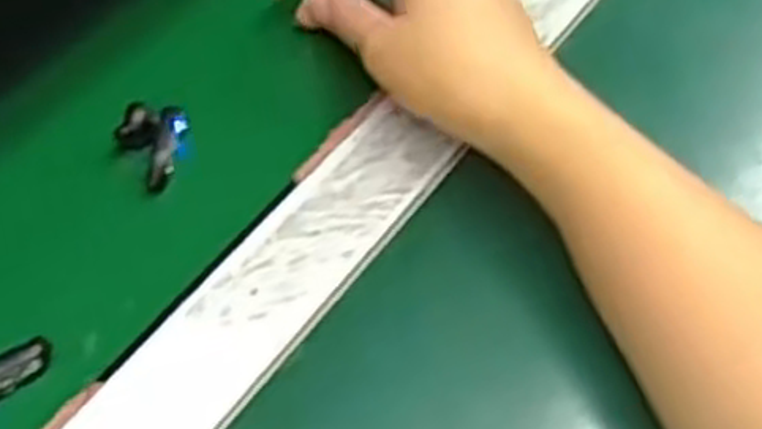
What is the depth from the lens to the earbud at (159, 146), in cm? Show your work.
Edges: (150, 106), (151, 193)
Physical span parallel to the image plane: about 3.4 cm
Apparent span = sqrt((151 - 150)^2 + (193 - 106)^2) = 87 px
Focal length: about 1180 px
Depth = focal length * physical span / apparent span = 1180 * 3.4 / 87 = 46.1 cm
